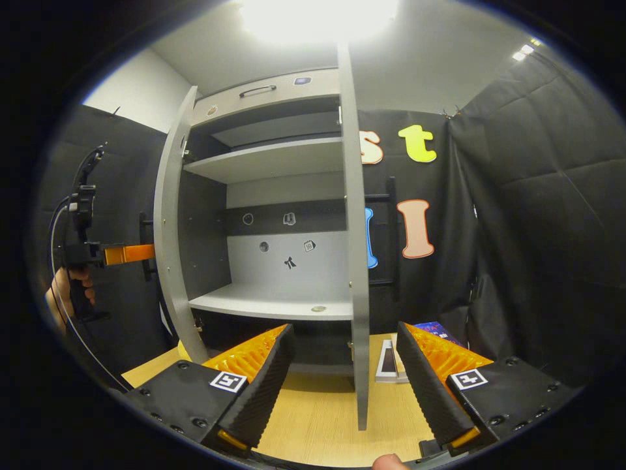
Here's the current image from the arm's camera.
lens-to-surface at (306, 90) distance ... 0.441 m
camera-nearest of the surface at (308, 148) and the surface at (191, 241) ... the surface at (308, 148)
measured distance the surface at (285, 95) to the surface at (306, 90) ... 0.059 m
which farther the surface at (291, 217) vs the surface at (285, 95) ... the surface at (291, 217)
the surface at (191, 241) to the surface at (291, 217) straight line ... 0.356 m
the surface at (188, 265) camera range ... 0.558 m
